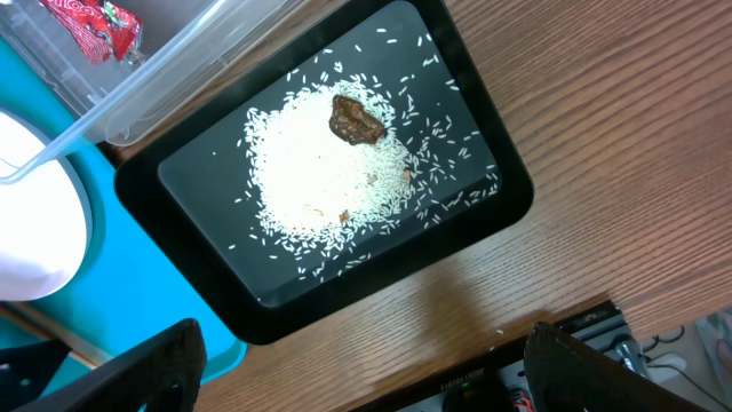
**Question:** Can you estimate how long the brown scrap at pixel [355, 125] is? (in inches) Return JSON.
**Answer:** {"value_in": 1.7}

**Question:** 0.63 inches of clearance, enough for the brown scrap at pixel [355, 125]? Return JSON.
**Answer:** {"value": false}

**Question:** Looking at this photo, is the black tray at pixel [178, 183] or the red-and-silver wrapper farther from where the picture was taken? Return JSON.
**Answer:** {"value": "black tray"}

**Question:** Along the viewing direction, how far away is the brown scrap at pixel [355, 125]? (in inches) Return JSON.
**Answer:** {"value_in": 10.5}

